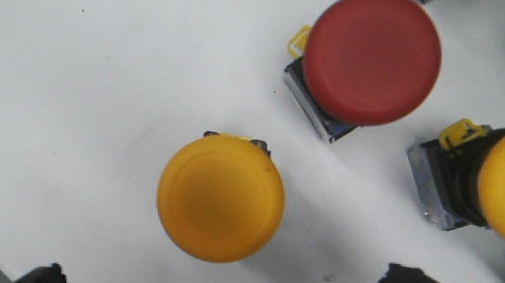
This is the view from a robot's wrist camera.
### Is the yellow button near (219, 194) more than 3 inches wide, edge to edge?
Nope

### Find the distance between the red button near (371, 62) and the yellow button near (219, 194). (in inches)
Approx. 2 inches

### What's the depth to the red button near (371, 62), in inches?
Approx. 5 inches

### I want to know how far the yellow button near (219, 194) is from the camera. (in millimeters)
Approx. 138 millimeters

